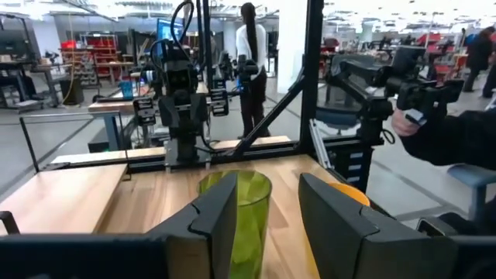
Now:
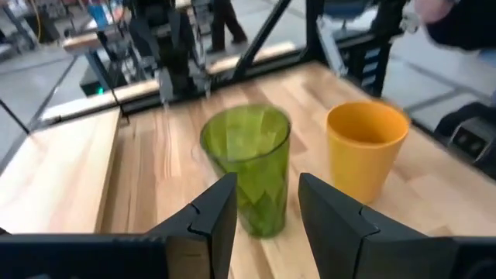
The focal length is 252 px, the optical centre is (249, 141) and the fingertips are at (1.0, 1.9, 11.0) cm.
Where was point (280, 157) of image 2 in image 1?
[258, 213]
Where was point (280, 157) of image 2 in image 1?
[258, 213]
